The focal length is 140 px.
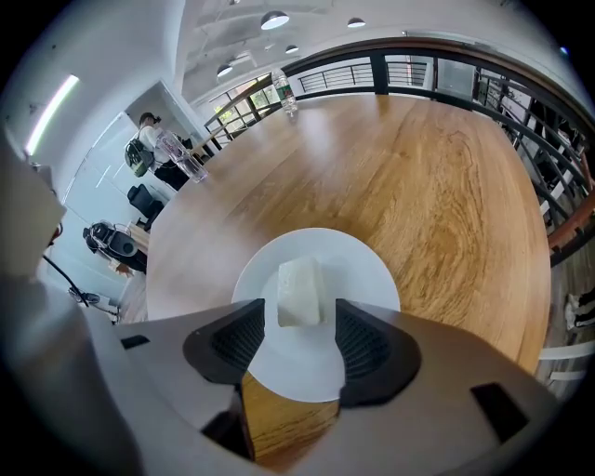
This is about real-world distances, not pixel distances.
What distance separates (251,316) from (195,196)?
44.2 cm

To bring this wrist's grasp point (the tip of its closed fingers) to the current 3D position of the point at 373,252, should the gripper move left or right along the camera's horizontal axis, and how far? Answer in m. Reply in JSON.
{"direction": "right", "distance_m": 0.070}

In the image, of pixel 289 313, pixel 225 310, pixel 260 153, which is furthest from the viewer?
pixel 260 153

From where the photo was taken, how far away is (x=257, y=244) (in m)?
0.176

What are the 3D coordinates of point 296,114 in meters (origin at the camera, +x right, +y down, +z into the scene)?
(-0.006, -0.453, 0.444)

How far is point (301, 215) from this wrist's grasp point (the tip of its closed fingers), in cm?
10.1

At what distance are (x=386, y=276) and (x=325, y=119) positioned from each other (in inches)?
15.94

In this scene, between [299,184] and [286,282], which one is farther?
[299,184]

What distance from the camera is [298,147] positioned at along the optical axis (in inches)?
10.72

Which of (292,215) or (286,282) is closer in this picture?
(286,282)

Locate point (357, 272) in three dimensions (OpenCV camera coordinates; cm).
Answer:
(5.0, 3.4, 11.0)

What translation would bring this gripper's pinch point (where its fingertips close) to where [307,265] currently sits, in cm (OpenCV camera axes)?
(1.5, -2.7, 0.2)

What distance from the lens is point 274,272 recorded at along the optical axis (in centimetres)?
13.8

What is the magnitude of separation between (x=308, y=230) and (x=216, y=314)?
0.105 meters

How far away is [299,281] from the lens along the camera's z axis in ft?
0.344

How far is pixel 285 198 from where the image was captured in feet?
0.656

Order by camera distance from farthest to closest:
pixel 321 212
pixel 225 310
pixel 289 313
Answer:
pixel 321 212 > pixel 289 313 > pixel 225 310

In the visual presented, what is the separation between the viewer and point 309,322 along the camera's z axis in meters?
0.094

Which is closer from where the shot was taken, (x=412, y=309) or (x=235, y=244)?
(x=412, y=309)

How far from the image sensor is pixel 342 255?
0.396 ft

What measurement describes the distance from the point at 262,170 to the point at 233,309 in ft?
0.890

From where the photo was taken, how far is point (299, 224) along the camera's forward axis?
0.548 feet

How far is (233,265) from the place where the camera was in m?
0.174

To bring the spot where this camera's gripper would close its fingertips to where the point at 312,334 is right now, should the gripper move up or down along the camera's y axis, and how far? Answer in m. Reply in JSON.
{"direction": "down", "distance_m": 0.032}

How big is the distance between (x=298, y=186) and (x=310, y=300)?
6.27 inches

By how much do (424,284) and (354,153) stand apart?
19.9cm

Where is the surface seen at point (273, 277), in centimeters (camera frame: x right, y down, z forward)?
(-2.4, 4.5, 13.7)
